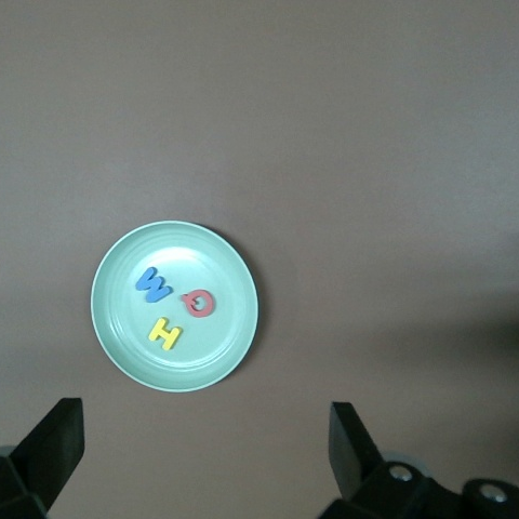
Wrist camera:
[request] If this photo were mirrored left to right, would the blue zigzag letter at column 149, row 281 end up on the left half?
[reply] no
[request] To push the blue zigzag letter off the farther of the photo's left and right edges, which side of it do I poke, right or left?
[reply] left
